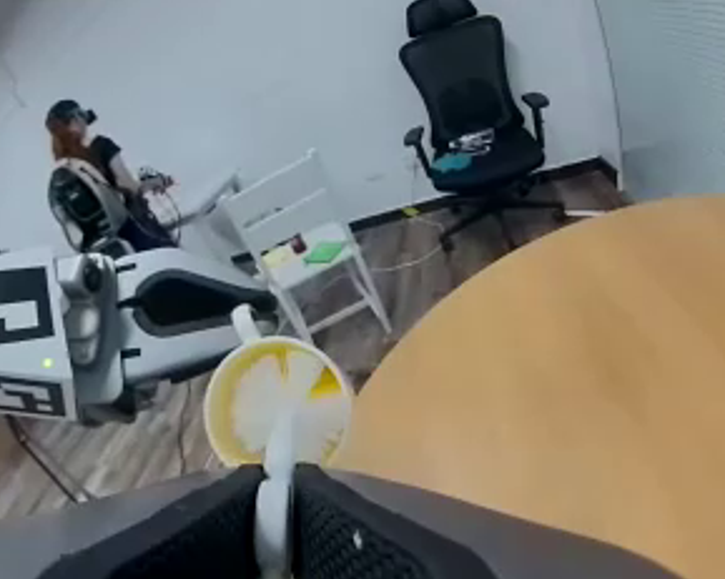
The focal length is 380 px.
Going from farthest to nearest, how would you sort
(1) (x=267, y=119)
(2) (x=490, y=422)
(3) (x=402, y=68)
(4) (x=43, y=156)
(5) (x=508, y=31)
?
(4) (x=43, y=156) → (1) (x=267, y=119) → (3) (x=402, y=68) → (5) (x=508, y=31) → (2) (x=490, y=422)

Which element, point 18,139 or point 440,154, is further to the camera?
point 18,139

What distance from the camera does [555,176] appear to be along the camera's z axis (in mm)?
2134

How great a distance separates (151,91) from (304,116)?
1.081m

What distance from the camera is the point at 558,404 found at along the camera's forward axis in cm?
38.7

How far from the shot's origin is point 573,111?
186.1 centimetres

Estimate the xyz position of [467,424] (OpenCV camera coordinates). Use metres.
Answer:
(0.117, 0.146, 0.408)

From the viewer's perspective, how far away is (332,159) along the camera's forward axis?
2.273 metres

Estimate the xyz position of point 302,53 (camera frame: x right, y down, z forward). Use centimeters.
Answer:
(-28.9, -132.1, 190.4)

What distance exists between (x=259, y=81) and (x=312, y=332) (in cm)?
150.0

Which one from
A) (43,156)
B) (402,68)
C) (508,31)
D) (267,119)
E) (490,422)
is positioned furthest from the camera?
(43,156)

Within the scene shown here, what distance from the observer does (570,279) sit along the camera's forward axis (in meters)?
0.521

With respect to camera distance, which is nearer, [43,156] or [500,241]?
[500,241]

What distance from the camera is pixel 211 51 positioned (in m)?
1.924

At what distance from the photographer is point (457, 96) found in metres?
1.804

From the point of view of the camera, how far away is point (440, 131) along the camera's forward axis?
1.913 meters

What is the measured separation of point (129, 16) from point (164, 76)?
476 mm

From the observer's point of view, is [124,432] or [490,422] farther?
[124,432]

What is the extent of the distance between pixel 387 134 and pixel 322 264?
1.075 meters

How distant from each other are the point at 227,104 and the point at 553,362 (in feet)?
7.651

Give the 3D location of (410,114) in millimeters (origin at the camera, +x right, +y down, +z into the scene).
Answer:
(292, -977, 2052)

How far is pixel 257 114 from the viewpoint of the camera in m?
2.136

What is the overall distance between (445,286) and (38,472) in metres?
2.658
